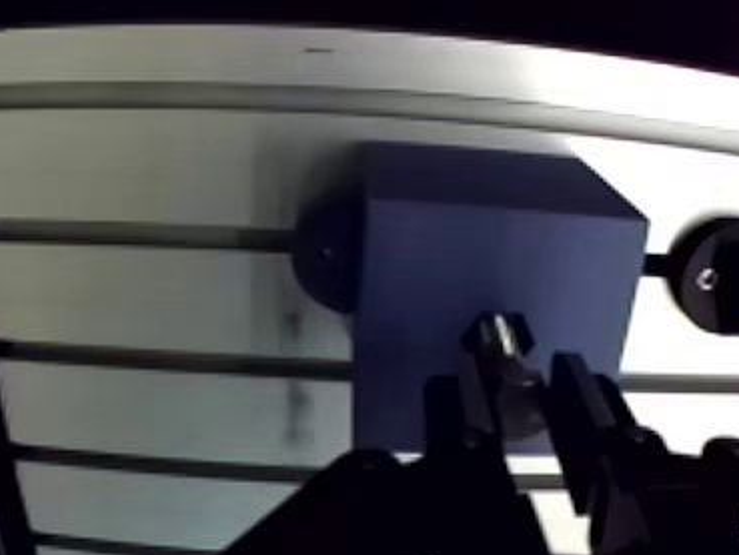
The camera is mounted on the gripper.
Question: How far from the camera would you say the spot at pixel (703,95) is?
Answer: It's 25 cm away.

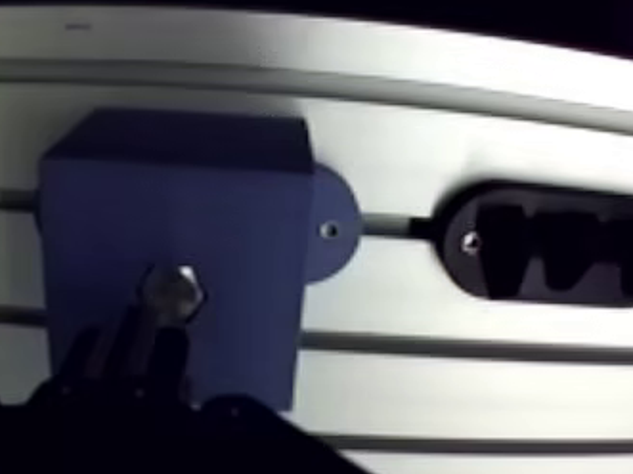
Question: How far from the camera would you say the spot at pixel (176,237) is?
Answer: It's 20 cm away.

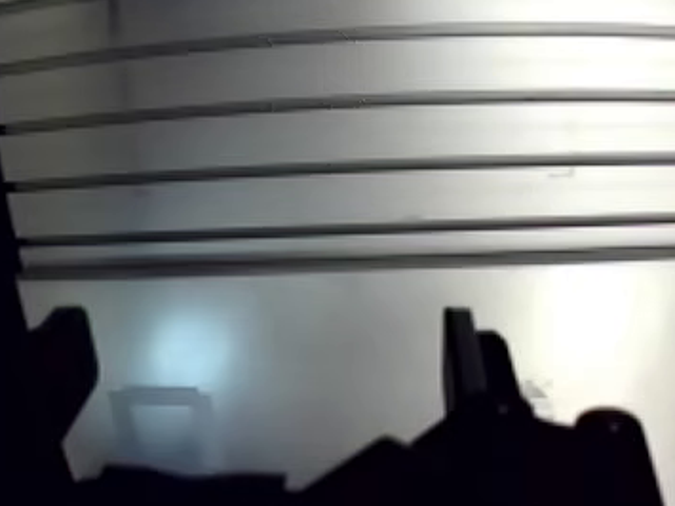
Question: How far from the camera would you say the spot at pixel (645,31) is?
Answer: It's 50 cm away.

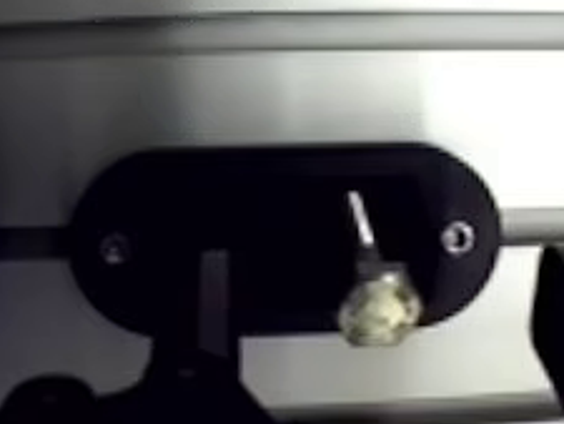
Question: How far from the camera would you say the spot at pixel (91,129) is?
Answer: It's 23 cm away.

